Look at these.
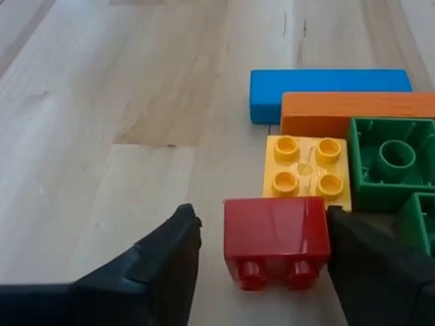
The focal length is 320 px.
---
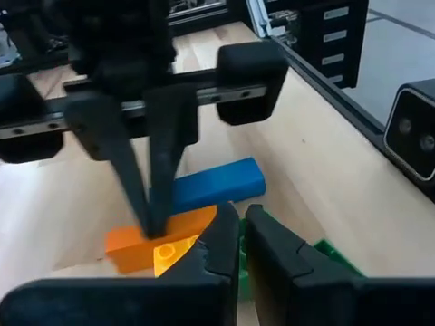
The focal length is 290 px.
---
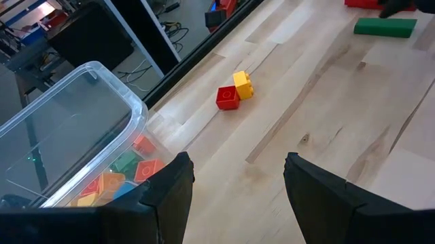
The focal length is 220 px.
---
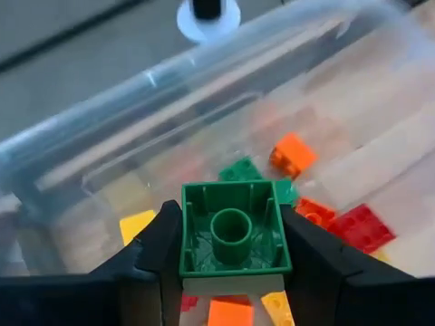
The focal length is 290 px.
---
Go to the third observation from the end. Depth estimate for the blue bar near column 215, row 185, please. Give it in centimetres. The blue bar near column 215, row 185 is at a depth of 19.0cm.
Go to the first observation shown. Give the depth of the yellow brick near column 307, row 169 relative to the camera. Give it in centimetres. From the lens, the yellow brick near column 307, row 169 is about 11.9cm away.
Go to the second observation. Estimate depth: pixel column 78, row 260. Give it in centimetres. From where the picture was taken, pixel column 78, row 260 is about 18.0cm away.
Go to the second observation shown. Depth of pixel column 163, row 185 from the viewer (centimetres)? From the lens, pixel column 163, row 185 is about 15.5cm away.
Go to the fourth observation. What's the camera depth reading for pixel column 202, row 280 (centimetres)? Looking through the camera, pixel column 202, row 280 is about 8.0cm away.
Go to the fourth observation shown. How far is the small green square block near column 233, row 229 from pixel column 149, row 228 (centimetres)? The segment joining the small green square block near column 233, row 229 and pixel column 149, row 228 has a length of 2.8cm.
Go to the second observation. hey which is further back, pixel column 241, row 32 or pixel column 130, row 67 Of pixel column 241, row 32 and pixel column 130, row 67, the more remote from the camera is pixel column 241, row 32.
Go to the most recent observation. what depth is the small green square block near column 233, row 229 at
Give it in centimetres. The small green square block near column 233, row 229 is at a depth of 9.5cm.
